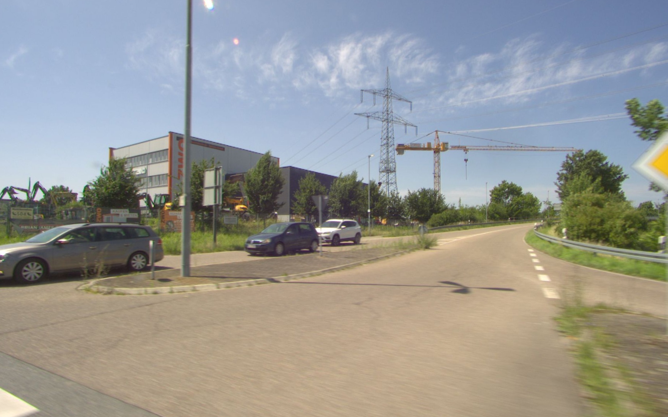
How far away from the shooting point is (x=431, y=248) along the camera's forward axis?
22.8 meters

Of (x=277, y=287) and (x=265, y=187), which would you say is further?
(x=265, y=187)

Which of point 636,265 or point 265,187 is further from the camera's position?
point 265,187

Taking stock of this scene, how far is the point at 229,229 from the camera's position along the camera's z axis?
125ft

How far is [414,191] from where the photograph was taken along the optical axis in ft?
232

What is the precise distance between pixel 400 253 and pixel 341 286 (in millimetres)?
9445

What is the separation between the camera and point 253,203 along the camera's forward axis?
38.6m

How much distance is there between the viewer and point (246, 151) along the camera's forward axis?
66.1m

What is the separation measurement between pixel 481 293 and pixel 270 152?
33.5 m

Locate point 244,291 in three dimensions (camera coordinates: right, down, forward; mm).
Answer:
(-2036, 1820, 8530)

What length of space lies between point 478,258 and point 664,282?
6792 mm

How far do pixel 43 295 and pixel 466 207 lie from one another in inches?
2828

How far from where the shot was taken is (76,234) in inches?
436

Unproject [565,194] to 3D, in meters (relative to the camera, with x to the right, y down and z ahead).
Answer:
(22.93, -1.31, 37.85)

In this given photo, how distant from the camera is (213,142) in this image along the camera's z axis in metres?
60.5

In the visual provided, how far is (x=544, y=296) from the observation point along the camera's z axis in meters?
8.63

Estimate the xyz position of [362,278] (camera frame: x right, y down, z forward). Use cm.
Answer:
(81, 190, 1069)

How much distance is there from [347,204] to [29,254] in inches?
1674

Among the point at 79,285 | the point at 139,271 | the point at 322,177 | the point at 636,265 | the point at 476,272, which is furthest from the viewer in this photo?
the point at 322,177

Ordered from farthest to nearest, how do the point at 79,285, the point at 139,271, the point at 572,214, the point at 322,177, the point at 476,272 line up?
the point at 322,177, the point at 572,214, the point at 476,272, the point at 139,271, the point at 79,285

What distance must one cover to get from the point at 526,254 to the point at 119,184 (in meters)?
26.2

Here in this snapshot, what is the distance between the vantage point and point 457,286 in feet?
32.3
